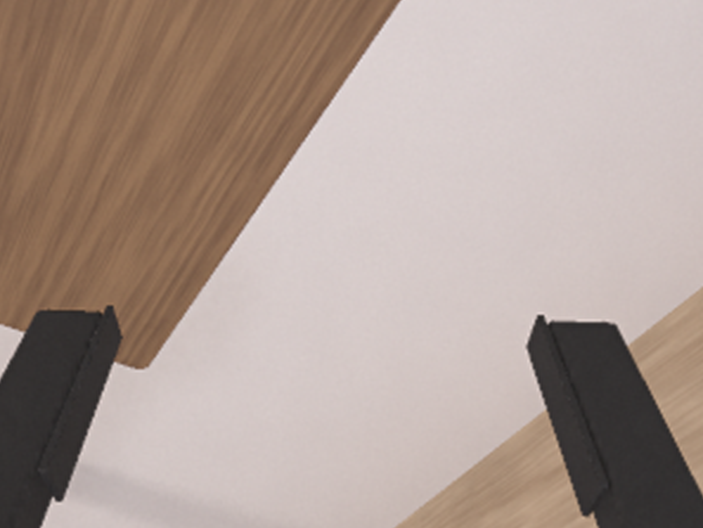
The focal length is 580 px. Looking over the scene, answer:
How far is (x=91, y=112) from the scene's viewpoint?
0.30m

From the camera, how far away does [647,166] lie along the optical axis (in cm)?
35.9

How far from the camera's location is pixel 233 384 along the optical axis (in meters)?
0.48

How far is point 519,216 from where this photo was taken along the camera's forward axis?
0.38 metres

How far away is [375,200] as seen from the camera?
361mm

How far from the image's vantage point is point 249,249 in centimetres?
38.1

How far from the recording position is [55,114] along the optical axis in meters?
0.30

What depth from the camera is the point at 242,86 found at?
30.1 cm
